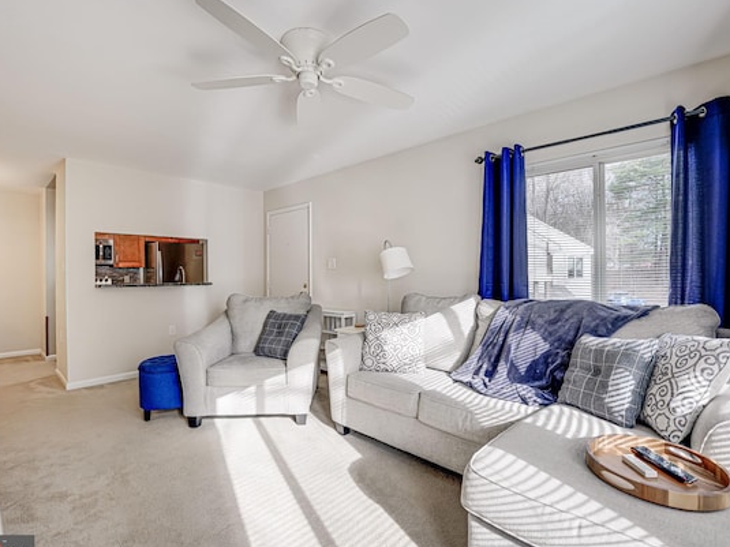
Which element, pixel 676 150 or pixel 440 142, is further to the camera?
pixel 440 142

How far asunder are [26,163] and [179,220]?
4.92 ft

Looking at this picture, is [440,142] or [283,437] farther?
[440,142]

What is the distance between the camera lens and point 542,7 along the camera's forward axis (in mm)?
1714

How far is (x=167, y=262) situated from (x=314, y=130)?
2623 millimetres

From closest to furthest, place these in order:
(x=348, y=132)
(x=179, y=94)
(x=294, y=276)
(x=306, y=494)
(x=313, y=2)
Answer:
(x=313, y=2)
(x=306, y=494)
(x=179, y=94)
(x=348, y=132)
(x=294, y=276)

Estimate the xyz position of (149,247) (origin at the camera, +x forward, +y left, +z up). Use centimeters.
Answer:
(446, 250, 30)

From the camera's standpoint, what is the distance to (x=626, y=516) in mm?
1085

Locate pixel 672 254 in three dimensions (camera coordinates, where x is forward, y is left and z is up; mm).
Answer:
(2152, -1807, 111)

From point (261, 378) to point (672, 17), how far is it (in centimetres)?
327

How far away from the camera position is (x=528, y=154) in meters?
2.86

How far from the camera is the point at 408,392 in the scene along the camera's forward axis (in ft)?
7.49

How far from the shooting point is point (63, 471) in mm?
2315

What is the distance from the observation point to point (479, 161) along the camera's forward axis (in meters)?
2.99

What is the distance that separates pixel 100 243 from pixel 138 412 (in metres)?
1.99

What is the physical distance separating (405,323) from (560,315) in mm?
1029

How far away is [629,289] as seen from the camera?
2.43 m

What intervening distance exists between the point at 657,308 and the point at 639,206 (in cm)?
75

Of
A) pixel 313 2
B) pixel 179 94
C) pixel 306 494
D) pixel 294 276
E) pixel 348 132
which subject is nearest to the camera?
pixel 313 2

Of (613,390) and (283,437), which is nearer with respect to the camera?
(613,390)

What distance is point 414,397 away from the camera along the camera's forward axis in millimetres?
2248

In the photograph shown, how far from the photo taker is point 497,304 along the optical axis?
8.90 ft

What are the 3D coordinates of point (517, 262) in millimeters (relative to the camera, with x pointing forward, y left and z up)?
(2779, -1148, 80)
